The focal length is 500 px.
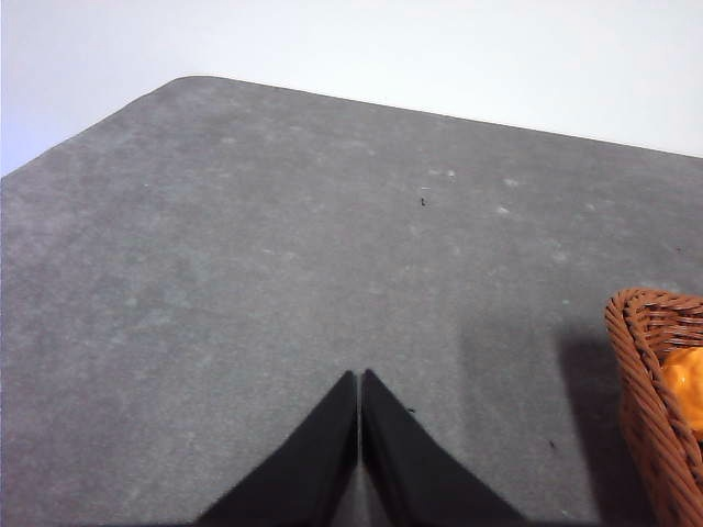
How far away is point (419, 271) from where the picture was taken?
0.39 m

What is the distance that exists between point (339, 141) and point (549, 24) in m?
0.32

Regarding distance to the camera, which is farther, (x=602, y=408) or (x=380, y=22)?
(x=380, y=22)

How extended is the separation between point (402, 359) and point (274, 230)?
0.17 m

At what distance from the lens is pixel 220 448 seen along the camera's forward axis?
9.40 inches

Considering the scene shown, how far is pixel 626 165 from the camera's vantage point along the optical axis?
0.66 m

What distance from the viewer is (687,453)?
0.19 m

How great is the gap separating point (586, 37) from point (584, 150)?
0.477ft

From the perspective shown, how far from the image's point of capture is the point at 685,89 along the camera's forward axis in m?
0.68

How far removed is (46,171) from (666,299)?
1.572 feet

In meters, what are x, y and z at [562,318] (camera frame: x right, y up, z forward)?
(0.142, -0.041, 0.361)

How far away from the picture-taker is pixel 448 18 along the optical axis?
0.67 metres

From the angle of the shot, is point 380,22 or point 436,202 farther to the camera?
point 380,22

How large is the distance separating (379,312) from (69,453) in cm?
19.0

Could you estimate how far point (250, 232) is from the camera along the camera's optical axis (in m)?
0.40

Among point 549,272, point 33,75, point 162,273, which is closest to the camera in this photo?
point 162,273

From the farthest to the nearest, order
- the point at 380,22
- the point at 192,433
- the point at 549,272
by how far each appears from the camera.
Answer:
the point at 380,22, the point at 549,272, the point at 192,433

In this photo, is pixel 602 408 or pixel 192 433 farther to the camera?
pixel 602 408

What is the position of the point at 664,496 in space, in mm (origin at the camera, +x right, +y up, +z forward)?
(123, -96, 205)

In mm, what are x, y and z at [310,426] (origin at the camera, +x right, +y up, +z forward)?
(-11, -32, 97)

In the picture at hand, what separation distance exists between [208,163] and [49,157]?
0.14 metres

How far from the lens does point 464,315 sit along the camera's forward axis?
1.147 ft

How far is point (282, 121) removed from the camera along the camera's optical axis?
623mm
